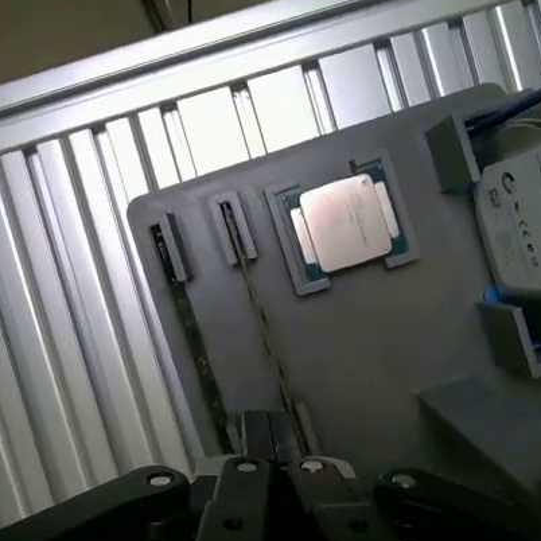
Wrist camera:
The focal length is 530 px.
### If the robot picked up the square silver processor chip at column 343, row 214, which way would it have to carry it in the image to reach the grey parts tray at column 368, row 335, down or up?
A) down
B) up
A

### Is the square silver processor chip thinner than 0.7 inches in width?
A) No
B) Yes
A

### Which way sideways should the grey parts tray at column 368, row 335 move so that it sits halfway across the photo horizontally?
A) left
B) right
A

